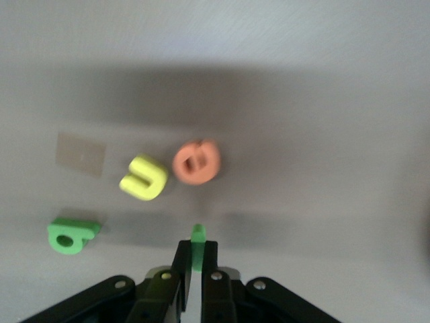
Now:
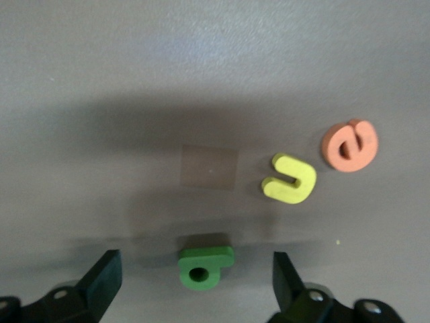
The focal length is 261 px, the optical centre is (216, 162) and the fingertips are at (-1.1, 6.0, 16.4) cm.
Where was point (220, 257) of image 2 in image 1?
[82, 230]
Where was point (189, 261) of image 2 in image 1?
[57, 228]
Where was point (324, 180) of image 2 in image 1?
[177, 186]
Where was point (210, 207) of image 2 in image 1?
[80, 187]
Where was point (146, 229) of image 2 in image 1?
[23, 195]
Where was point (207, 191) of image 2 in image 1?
[78, 173]
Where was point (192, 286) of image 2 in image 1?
[59, 249]
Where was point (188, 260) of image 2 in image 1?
[56, 228]
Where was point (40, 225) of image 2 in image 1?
out of view
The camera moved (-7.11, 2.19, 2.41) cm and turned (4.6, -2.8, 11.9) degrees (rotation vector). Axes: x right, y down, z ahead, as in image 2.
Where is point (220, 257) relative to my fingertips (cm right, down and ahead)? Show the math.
Match in image 1: (82, 230)
Lens distortion: small
Corrected for the turn = (82, 230) rotated by (-4.6, 2.8, -11.9) degrees = (113, 276)
Parallax in x = 113 - 220 = -107 px
Pixels from centre = 113 - 216 = -103 px
Depth = (focal length * move right - pixels from centre * move ahead) / parallax = (261 * (-7.11) - (-103) * 2.41) / (-107) = (-1855.71 - (-248.23)) / (-107) = -1607.48 / (-107) = 15.0 cm
Right of the camera = (x - centre x) * depth / focal length = (220 - 216) * 15.0 / 261 = 0.2 cm
Down from the camera = (y - centre y) * depth / focal length = (257 - 162) * 15.0 / 261 = 5.5 cm
Offset = (right, down, depth) - fingertips = (0.2, 5.5, 15.0) - (-1.1, 6.0, 16.4) = (1.3, -0.5, -1.4) cm
Between the fingers? yes
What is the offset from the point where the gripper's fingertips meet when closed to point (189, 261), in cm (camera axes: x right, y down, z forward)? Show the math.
Match in image 1: (57, 228)
Lens distortion: small
Corrected for the turn = (57, 228) rotated by (-4.6, 2.8, -11.9) degrees = (89, 279)
Parallax in x = 89 - 189 = -100 px
Pixels from centre = 89 - 216 = -127 px
Depth = (focal length * move right - pixels from centre * move ahead) / parallax = (261 * (-7.11) - (-127) * 2.41) / (-100) = (-1855.71 - (-306.07)) / (-100) = -1549.64 / (-100) = 15.5 cm
Right of the camera = (x - centre x) * depth / focal length = (189 - 216) * 15.5 / 261 = -1.6 cm
Down from the camera = (y - centre y) * depth / focal length = (261 - 162) * 15.5 / 261 = 5.9 cm
Offset = (right, down, depth) - fingertips = (-1.6, 5.9, 15.5) - (-1.1, 6.0, 16.4) = (-0.5, -0.1, -0.9) cm
Between the fingers? yes
